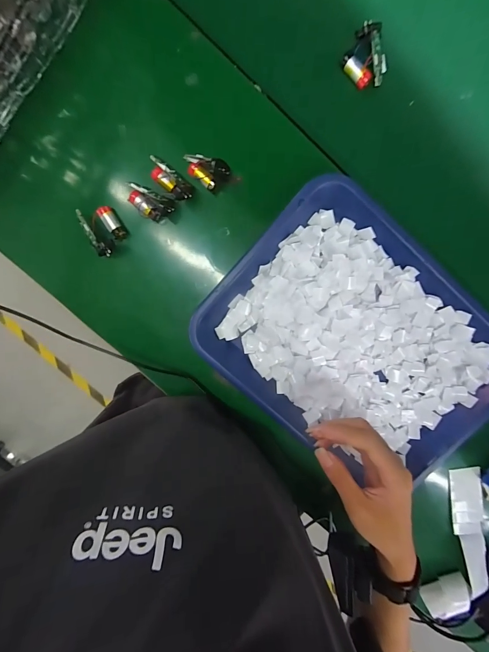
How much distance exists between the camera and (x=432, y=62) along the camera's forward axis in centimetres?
50.0

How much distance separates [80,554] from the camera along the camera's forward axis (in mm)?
169

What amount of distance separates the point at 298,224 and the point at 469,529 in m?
0.46

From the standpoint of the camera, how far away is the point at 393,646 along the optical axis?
31.4 cm

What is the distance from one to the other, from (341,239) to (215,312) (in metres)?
0.17

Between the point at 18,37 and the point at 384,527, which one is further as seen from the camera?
the point at 18,37

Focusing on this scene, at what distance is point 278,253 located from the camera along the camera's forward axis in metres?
0.36

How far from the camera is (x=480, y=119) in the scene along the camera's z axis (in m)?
0.51

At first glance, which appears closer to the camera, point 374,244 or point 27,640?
point 27,640

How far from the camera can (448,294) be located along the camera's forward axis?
0.34m

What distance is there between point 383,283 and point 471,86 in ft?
1.39

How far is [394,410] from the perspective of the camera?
38.4cm

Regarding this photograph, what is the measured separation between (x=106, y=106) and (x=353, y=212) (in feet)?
1.46

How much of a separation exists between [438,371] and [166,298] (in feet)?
2.16

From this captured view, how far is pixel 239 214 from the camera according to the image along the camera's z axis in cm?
68.0

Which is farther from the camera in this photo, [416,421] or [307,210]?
[416,421]

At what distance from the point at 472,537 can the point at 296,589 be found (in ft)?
1.16

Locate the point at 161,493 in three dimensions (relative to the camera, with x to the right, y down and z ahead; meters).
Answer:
(-0.056, 0.115, 0.213)

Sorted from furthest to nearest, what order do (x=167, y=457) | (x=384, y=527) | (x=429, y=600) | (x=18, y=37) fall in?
1. (x=429, y=600)
2. (x=18, y=37)
3. (x=384, y=527)
4. (x=167, y=457)

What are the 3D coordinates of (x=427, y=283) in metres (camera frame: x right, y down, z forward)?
(0.210, -0.049, 0.344)

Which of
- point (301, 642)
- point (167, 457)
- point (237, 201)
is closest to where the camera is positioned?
point (301, 642)

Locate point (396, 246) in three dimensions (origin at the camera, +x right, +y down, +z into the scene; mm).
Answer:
(170, -89, 337)

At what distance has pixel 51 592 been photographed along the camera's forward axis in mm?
150
